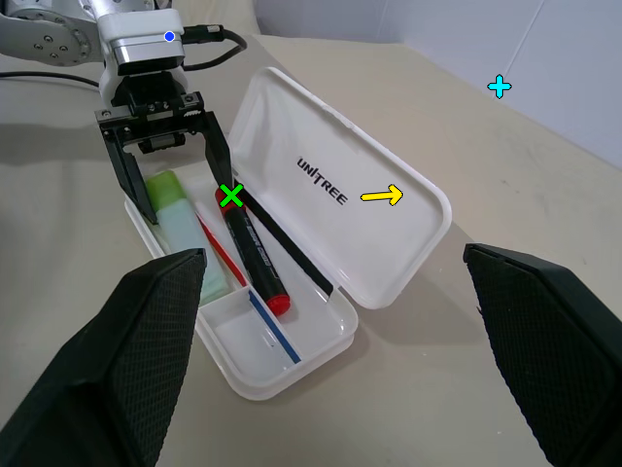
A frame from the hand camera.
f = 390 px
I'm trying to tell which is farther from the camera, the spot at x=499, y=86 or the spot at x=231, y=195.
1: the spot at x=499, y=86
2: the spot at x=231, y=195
1
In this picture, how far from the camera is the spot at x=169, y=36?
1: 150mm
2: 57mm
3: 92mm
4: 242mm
4
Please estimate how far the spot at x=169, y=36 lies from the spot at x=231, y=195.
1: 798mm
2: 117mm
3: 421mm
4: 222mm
2
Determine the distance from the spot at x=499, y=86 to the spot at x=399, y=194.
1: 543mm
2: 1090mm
1
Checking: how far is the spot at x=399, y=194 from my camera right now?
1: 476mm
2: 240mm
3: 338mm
2
